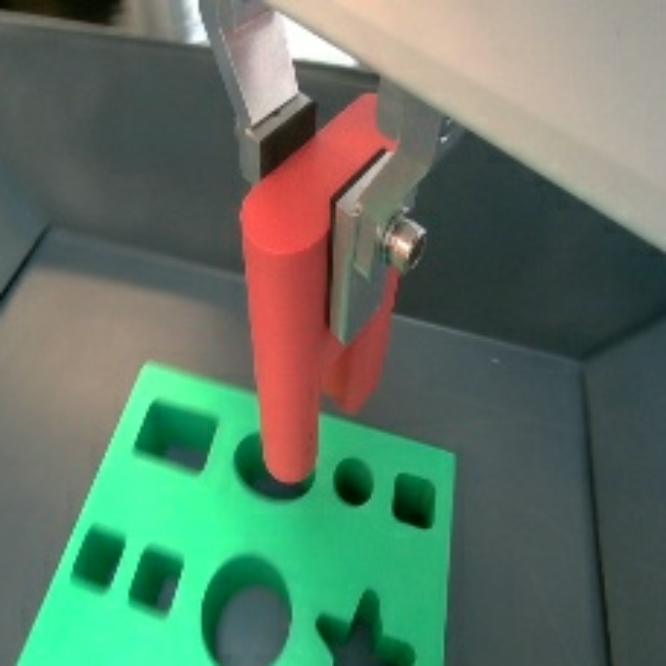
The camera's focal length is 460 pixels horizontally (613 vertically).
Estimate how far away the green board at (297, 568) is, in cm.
27.9
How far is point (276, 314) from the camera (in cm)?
12.6
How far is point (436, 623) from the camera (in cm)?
25.8
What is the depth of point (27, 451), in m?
0.37
